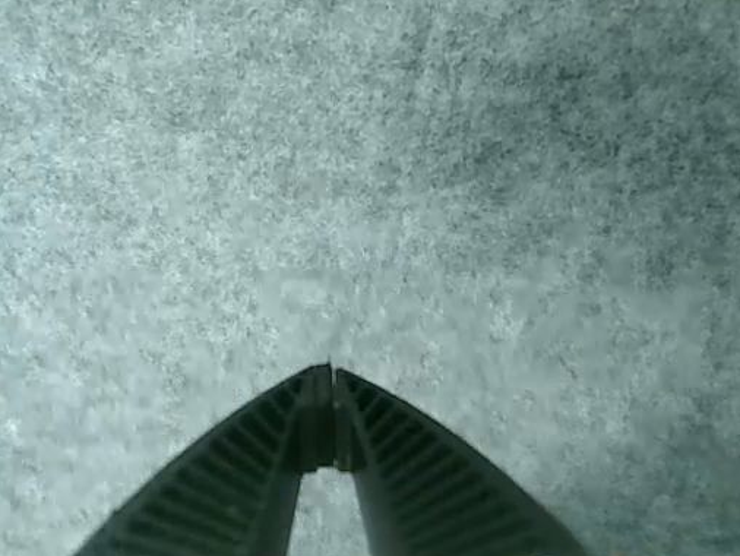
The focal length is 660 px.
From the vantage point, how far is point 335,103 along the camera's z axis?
19.0cm

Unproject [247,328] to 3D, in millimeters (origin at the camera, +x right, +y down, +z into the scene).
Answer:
(-39, 16, 211)

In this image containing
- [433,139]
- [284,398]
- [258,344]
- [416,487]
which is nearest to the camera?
[416,487]

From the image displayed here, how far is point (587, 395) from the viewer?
8.27 inches

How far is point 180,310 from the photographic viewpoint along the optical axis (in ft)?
0.690

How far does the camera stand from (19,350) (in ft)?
0.715

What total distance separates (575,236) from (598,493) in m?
0.088

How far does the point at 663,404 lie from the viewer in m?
0.210

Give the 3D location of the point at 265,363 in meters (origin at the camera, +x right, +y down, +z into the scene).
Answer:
(-0.034, 0.028, 0.214)

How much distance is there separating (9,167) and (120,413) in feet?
0.281

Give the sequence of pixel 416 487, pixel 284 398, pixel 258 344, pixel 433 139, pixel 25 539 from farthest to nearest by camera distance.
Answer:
pixel 25 539 → pixel 258 344 → pixel 433 139 → pixel 284 398 → pixel 416 487

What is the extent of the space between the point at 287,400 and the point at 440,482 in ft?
0.118

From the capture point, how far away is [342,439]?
11.9cm

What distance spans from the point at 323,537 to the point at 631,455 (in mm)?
106

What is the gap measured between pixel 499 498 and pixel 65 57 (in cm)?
17.3

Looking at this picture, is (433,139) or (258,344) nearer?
(433,139)

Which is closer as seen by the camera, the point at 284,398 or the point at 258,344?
the point at 284,398

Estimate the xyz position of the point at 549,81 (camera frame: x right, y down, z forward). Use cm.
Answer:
(5.0, -5.5, 18.5)

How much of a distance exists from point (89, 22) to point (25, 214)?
6.2cm

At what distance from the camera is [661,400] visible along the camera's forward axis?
21.0 cm

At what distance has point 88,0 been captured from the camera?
7.36 inches

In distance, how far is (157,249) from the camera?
205 millimetres

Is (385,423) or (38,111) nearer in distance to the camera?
(385,423)
